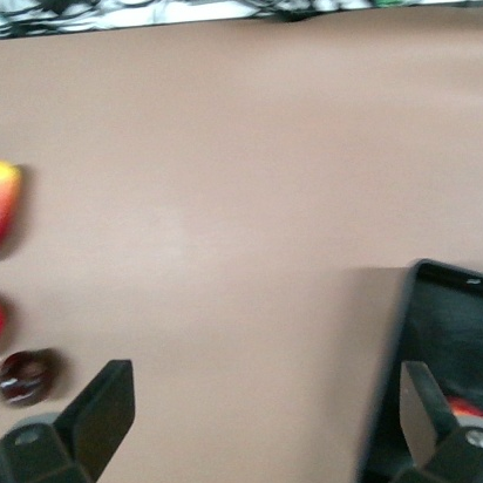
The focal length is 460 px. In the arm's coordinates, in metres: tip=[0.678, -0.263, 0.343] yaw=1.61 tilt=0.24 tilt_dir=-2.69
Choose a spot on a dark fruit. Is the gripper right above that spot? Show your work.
Dark fruit: at (27, 373)
Going straight down, the gripper lands at: (317, 308)
Gap right in the picture ≈ -0.312 m
Gap up in the picture ≈ -0.063 m
Picture right, in the arm's axes = (cos(yaw), sin(yaw)) = (cos(1.61), sin(1.61)) = (-0.039, 0.999)
Picture up, in the arm's axes = (-sin(yaw), cos(yaw)) = (-0.999, -0.039)
Move = gap right · picture right + gap up · picture up = -0.312 · (-0.039, 0.999) + (-0.063) · (-0.999, -0.039) = (0.075, -0.309) m
Goal = tip + move = (0.678, -0.263) + (0.075, -0.309) = (0.753, -0.572) m
Length of the move = √(0.075² + (-0.309)²) = 0.318 m
Lined up (within 0.02 m)? 0.318 ≥ 0.02, so no
